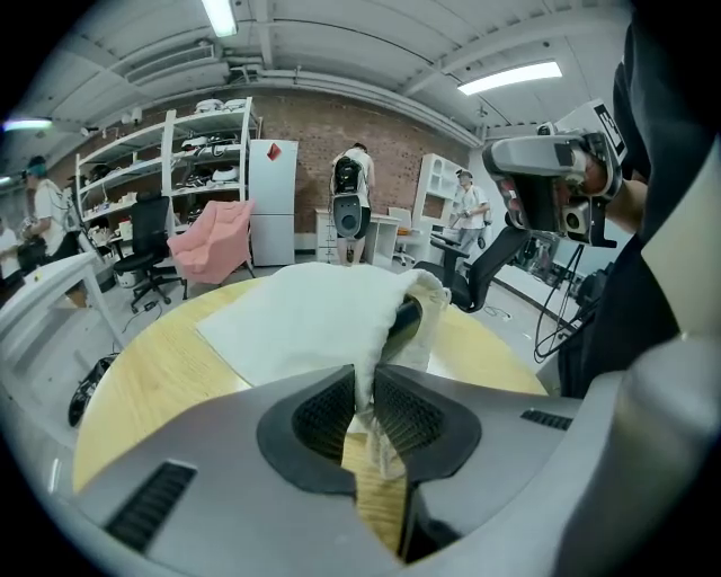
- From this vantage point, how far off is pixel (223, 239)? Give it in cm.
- 114.6 cm.
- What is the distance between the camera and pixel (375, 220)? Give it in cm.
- 244.5 cm.
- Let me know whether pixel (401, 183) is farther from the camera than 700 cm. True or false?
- False.
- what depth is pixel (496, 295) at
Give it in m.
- 2.441 m.
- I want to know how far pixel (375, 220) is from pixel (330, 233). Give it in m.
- 0.698 m.
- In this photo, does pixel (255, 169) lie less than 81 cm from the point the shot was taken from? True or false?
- False.
